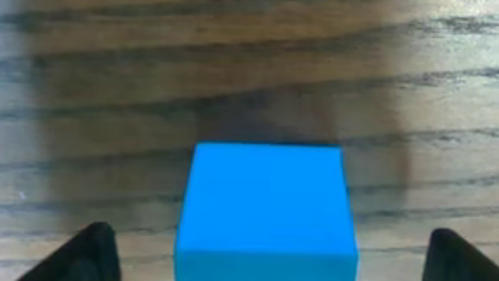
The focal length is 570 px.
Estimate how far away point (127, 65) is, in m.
0.09
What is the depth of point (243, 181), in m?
0.09
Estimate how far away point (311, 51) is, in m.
0.09
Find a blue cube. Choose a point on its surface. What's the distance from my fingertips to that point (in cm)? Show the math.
Where the fingertips would meet: at (269, 258), depth: about 9.9 cm
Blue cube: at (269, 226), depth: about 8.2 cm
Forward = object depth - fingertip depth = 8.2 - 9.9 = -1.7 cm
Right of the fingertips: about 0.0 cm
Down from the fingertips: about -1.0 cm
Distance = sqrt(forward^2 + right^2 + down^2) = sqrt((-1.7)^2 + 0.0^2 + (-1.0)^2) = 2.0 cm
